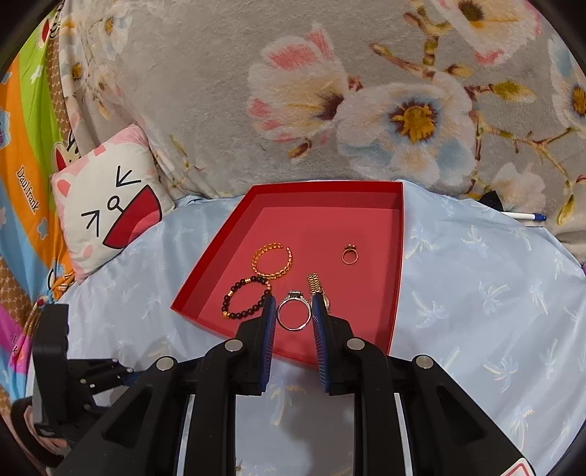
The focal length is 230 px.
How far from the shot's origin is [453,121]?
8.53 inches

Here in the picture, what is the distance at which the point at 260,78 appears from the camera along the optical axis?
10.66 inches

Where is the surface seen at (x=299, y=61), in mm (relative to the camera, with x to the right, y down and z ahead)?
(7, -252, 234)

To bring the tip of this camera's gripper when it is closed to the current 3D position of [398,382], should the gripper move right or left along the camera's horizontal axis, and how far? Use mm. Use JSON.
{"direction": "right", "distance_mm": 33}

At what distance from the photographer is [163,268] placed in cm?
36.8

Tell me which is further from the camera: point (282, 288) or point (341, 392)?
point (282, 288)

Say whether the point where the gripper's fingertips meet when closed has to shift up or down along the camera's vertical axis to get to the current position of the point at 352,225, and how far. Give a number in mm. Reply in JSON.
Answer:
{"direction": "up", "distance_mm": 65}

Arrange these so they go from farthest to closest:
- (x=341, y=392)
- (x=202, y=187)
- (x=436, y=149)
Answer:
(x=202, y=187) → (x=436, y=149) → (x=341, y=392)

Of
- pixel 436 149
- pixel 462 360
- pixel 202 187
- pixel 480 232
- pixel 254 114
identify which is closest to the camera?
pixel 462 360

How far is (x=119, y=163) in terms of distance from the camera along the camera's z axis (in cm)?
43.1

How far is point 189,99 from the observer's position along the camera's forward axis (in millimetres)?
331

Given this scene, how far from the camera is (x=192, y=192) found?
1.849 ft

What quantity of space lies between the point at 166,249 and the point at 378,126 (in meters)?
0.44

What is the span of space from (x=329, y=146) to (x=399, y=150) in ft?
0.37

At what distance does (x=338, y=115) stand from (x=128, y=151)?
1.774ft

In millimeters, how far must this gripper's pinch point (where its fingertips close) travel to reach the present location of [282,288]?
148

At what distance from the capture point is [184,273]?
34.8cm

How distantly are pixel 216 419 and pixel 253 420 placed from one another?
6.98 inches

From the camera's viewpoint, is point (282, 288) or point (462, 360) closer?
point (462, 360)

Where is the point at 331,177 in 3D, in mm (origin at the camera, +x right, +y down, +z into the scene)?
(67, -125, 396)

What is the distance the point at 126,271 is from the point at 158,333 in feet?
0.77

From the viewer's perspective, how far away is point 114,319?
294 millimetres

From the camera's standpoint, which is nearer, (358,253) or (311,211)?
(358,253)

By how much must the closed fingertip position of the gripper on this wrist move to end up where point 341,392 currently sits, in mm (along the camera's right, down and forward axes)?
(15, 12, -66)

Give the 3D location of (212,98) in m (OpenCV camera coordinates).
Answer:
(-0.146, -0.262, 0.321)

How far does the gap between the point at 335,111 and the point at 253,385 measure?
337 millimetres

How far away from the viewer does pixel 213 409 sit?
0.04 metres
